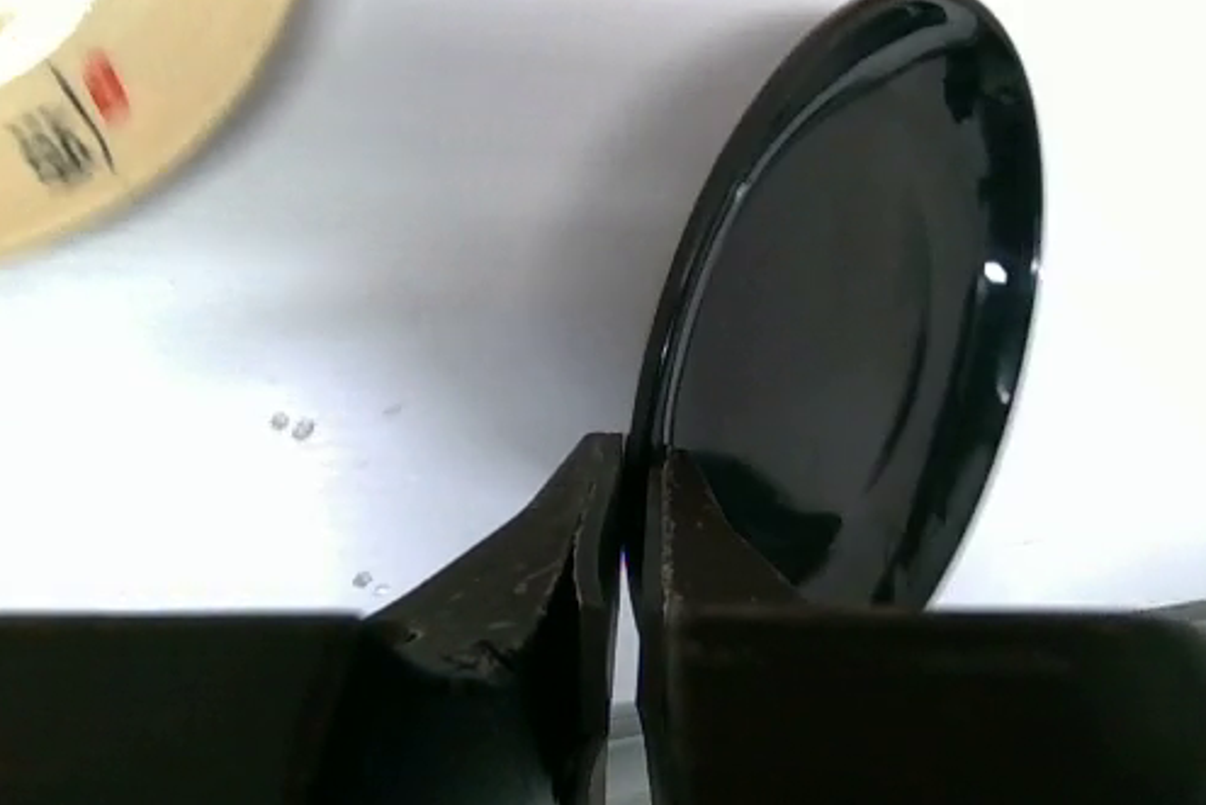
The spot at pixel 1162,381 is 0.000 metres above the work surface.
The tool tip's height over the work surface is 0.080 metres.
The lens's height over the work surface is 0.210 metres.
